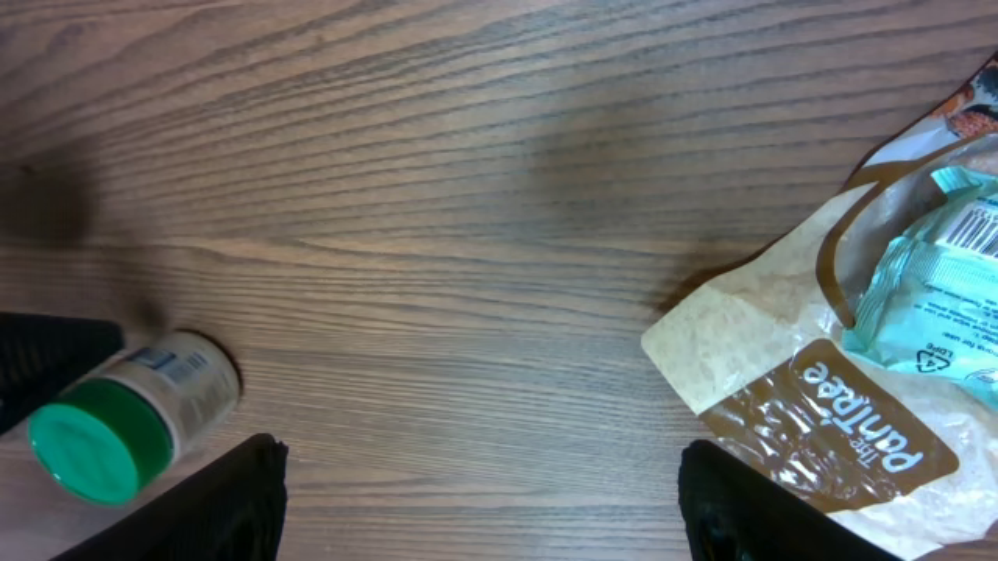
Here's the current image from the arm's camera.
Which way does the jar at column 128, row 419 need to move relative to the camera to reach the teal packet at column 936, row 296, farther or closer? closer
Tell me whether the jar at column 128, row 419 is left or right of the bag at column 811, row 388 in the image. left
Measured from the camera's view, what's the offset of the teal packet at column 936, row 296 from the bag at column 811, row 388 in left/right, up/down and forward/back? Use cm. 2.5 to the right / 3.9 up / 3.0 back
Where is the teal packet at column 936, row 296 vertically in the frame compared to the jar at column 128, row 419, up or down? up
